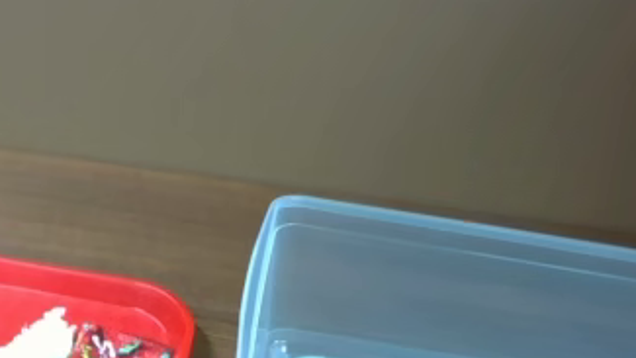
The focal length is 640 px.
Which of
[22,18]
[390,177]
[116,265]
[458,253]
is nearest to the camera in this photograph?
[458,253]

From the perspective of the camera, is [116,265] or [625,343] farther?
[116,265]

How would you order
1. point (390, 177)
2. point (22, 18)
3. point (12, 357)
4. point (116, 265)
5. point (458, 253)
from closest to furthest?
point (12, 357)
point (458, 253)
point (116, 265)
point (22, 18)
point (390, 177)

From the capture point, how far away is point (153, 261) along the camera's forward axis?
1.520 ft

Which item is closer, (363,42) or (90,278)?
(90,278)

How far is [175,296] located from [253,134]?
0.231m

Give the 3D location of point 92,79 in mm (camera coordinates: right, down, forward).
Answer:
(-208, -93, 566)

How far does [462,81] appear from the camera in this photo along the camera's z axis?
0.583 meters

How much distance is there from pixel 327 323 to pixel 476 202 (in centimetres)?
28.5

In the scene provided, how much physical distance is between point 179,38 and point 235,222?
170mm

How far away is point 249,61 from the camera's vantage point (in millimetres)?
566

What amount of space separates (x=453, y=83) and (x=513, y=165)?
100 millimetres

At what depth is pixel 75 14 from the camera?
0.540 metres

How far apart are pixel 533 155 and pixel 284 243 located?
0.340m

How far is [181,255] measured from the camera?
479 millimetres

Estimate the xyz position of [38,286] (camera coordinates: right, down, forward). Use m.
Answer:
(-0.187, 0.072, 0.399)

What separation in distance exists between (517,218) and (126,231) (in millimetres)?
370

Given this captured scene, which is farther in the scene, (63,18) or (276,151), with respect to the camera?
(276,151)

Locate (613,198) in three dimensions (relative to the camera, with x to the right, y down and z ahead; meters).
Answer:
(0.268, 0.019, 0.639)

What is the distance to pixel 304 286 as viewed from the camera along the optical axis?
0.384 m

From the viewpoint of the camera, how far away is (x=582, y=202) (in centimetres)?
64.0

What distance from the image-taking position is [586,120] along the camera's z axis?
0.604 m

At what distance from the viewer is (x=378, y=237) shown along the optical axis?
369 mm
